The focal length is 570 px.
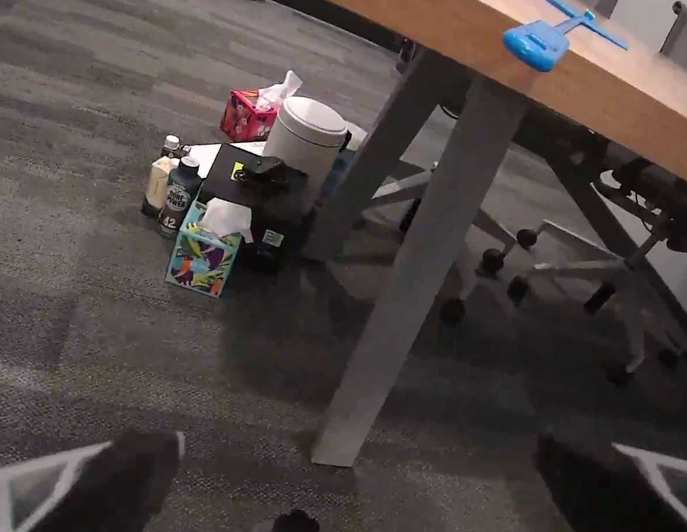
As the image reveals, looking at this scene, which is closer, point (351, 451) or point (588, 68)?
point (588, 68)

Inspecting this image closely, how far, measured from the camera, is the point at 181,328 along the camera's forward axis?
3.387 ft

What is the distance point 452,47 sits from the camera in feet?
1.013

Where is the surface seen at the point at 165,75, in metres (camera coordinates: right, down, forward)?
(-0.552, -0.592, 1.744)

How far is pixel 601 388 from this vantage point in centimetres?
145.7

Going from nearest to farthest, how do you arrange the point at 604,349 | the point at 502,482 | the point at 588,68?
the point at 588,68
the point at 502,482
the point at 604,349

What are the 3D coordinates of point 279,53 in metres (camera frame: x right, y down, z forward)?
(-0.263, -0.876, 2.322)

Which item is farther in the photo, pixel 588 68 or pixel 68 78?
pixel 68 78

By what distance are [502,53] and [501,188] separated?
1.977 metres

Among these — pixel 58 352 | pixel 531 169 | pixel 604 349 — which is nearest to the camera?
pixel 58 352

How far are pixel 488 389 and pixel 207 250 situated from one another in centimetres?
69.1

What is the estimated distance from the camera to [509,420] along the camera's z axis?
3.973 ft

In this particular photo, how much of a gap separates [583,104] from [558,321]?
1407 millimetres

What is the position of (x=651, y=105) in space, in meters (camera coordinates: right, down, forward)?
(0.185, -0.098, 0.325)

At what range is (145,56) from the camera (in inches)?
70.46

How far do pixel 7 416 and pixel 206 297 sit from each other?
1.415 feet

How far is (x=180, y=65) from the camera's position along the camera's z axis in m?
1.841

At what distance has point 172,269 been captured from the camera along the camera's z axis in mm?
1094

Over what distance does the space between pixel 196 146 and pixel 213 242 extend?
1.671ft

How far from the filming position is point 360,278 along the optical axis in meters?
1.379

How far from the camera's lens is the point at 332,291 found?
129.1 centimetres

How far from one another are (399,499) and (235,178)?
712 mm

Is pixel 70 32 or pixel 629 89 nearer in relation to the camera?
pixel 629 89
